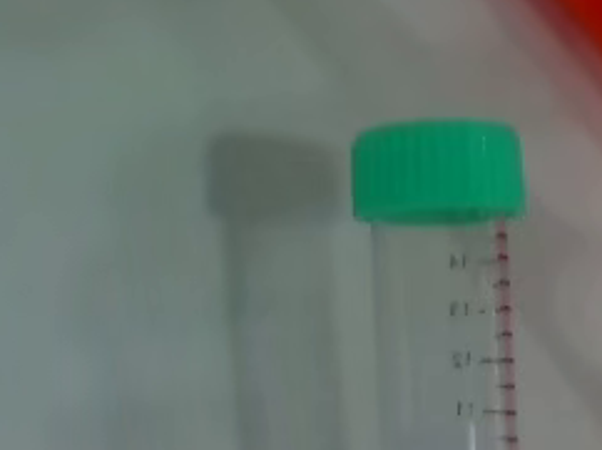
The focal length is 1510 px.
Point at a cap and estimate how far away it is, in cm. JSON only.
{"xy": [424, 172], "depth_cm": 18.1}
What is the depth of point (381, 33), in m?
0.224
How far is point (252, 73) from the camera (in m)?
0.216
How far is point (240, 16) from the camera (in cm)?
21.7
